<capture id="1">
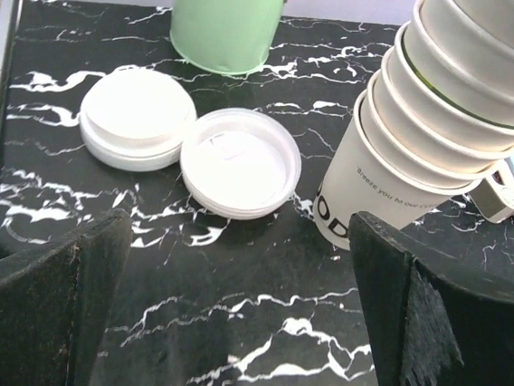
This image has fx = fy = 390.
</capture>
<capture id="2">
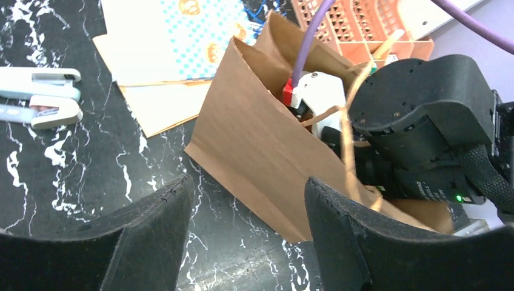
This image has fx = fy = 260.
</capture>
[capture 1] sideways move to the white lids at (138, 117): 8.1 cm left.
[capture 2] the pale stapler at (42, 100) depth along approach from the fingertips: 22.4 cm.
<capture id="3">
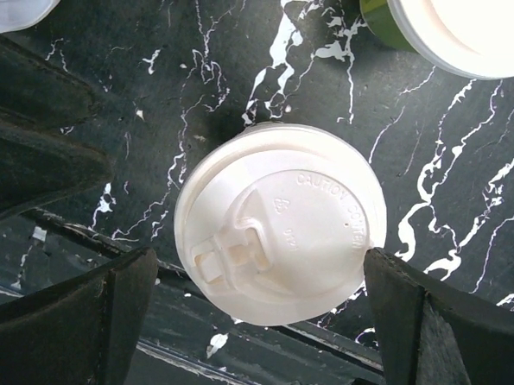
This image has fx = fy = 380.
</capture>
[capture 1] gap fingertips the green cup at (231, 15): 25.1 cm.
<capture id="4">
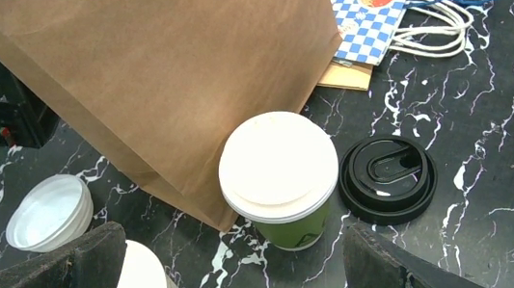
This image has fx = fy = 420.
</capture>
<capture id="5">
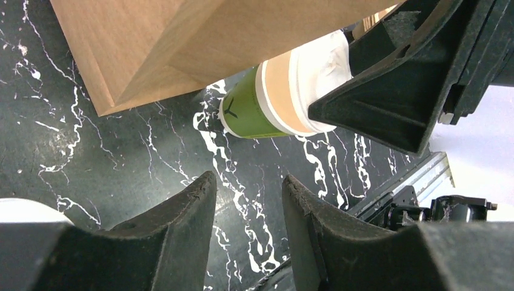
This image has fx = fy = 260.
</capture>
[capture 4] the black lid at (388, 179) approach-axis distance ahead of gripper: 16.0 cm.
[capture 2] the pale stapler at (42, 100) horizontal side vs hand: Left.
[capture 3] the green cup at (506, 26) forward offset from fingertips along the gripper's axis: 4.7 cm.
